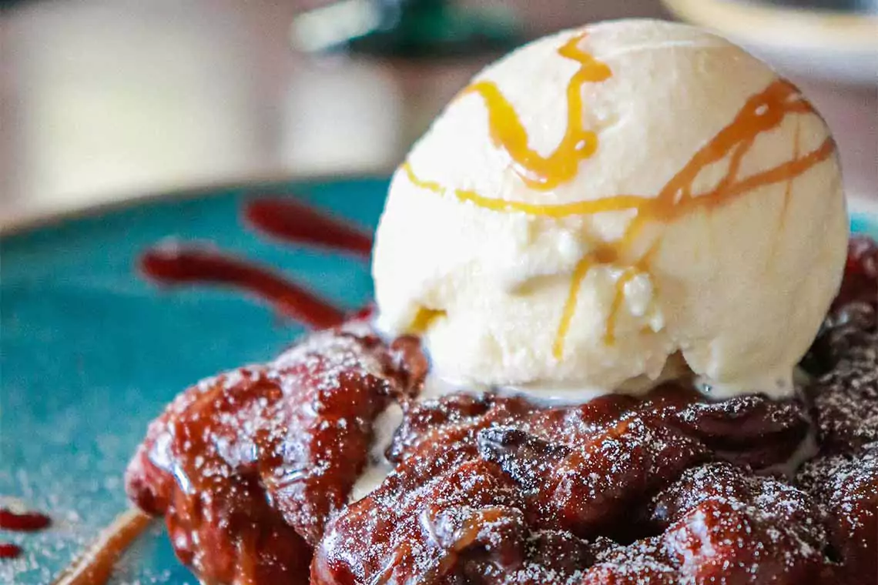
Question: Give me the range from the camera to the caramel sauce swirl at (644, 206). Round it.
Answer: roughly 18 cm

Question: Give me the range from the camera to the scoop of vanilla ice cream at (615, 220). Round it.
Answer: roughly 18 cm

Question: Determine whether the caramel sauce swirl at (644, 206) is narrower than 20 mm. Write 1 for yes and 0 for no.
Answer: 0

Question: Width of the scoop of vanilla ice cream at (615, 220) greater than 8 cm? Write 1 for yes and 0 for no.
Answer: 0

